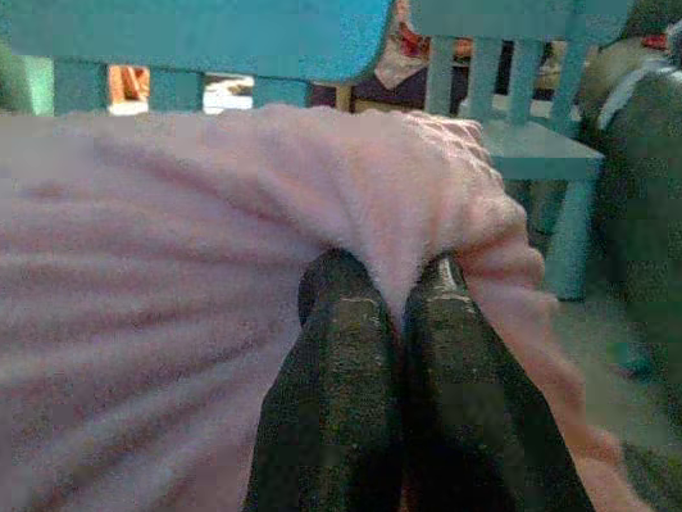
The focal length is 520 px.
Need to know the nearer one: the spot at pixel column 346, row 312 or the spot at pixel column 232, row 143. the spot at pixel column 346, row 312
Need to know the nearer one: the spot at pixel column 524, row 0 or the spot at pixel column 219, row 259. the spot at pixel column 219, row 259
Need to know the nearer one: the spot at pixel column 415, row 366 or the spot at pixel column 345, row 31. the spot at pixel column 415, row 366
How far is the spot at pixel column 103, row 31 from me, looking through this camera? 426 millimeters
Taking depth into account, what's the distance between the spot at pixel column 219, row 259 and the spot at pixel column 232, row 143? 29 millimeters
What's the spatial distance between the spot at pixel column 415, row 366 and the spot at pixel column 345, row 31? 376 millimeters
